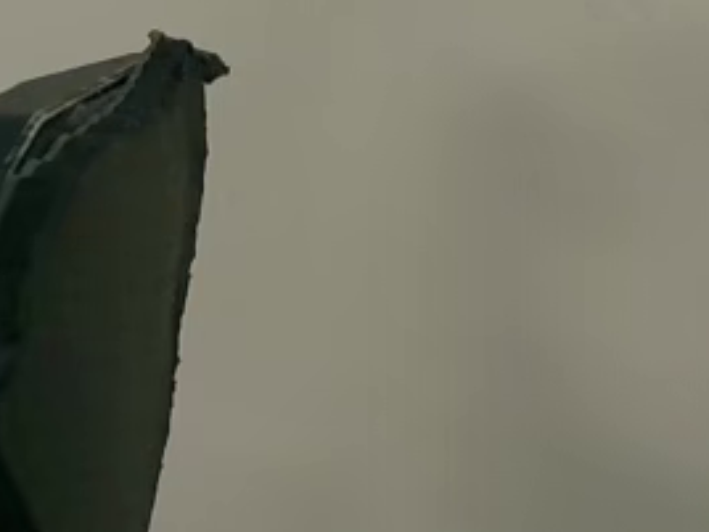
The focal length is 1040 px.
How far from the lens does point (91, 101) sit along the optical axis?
7.9 centimetres

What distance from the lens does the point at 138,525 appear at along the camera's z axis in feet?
0.266

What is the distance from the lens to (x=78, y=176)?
0.070 m

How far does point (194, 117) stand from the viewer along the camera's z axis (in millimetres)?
99

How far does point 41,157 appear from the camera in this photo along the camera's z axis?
7.0 cm
